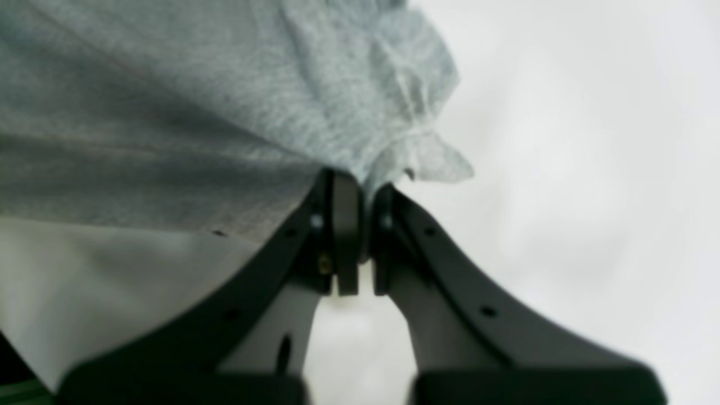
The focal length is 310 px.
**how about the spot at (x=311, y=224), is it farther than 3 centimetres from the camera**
yes

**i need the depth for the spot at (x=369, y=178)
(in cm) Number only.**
10

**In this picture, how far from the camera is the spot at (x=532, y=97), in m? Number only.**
0.18

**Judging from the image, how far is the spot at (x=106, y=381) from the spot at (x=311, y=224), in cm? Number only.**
5

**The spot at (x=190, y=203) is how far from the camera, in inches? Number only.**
5

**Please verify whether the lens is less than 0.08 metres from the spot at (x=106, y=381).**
yes

